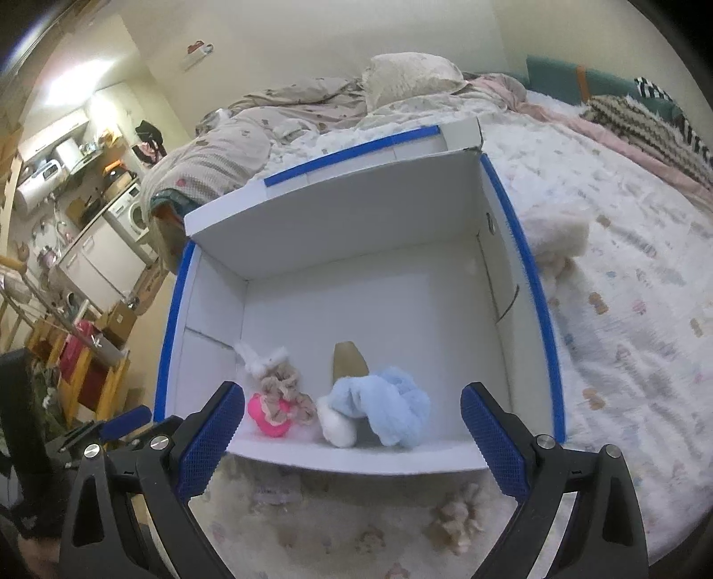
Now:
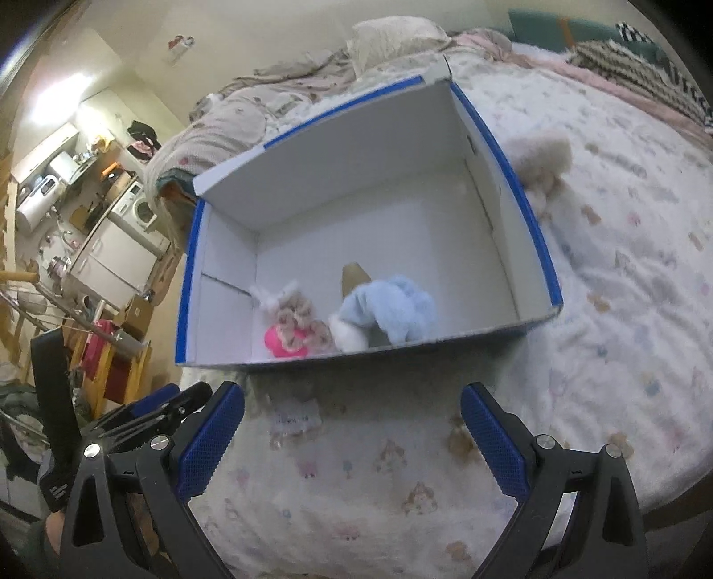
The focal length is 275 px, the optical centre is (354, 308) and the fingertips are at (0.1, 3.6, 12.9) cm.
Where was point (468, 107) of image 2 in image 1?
[495, 183]
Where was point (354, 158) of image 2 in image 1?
[361, 221]
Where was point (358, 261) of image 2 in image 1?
[353, 340]
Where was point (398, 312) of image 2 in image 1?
[394, 420]
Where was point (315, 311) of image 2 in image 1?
[302, 383]
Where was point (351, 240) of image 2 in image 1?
[347, 311]
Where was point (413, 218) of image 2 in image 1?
[416, 294]
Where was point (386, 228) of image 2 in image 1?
[386, 303]
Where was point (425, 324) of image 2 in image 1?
[419, 431]
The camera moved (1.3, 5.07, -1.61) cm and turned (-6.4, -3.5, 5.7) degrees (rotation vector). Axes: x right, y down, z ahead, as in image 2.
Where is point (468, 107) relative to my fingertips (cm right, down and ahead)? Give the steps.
Same point in image 1: (495, 183)
Lens distortion: too large to triangulate
Depth by eye ≈ 16.7 cm
Right of the camera ≈ 9.4 cm
Down from the camera ≈ -16.7 cm
From the fingertips = (right, down, depth) − fingertips = (9.4, -16.7, 16.7) − (0.1, 3.6, 12.9) = (9.3, -20.3, 3.8) cm
If I closed now, would that point be between the fingertips? no
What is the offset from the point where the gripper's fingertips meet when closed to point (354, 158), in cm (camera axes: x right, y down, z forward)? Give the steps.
Same point in image 1: (361, 221)
Lens distortion: too large to triangulate
Depth by eye ≈ 28.4 cm
Right of the camera ≈ -0.1 cm
Down from the camera ≈ -17.4 cm
From the fingertips = (right, down, depth) − fingertips = (-0.1, -17.4, 28.4) − (0.1, 3.6, 12.9) = (-0.2, -21.0, 15.5) cm
If I closed now, would that point be between the fingertips? no
